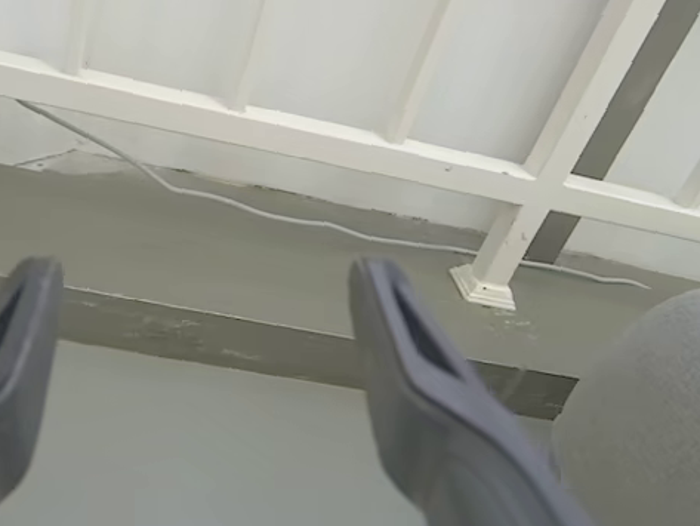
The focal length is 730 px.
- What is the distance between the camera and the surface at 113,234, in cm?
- 85.5 cm
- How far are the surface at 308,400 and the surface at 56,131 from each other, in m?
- 0.505 m
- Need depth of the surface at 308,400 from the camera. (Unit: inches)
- 33.2 in
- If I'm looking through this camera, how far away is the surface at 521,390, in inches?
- 36.9 in
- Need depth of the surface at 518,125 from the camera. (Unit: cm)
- 116.7 cm
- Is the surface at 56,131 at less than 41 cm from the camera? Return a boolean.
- false
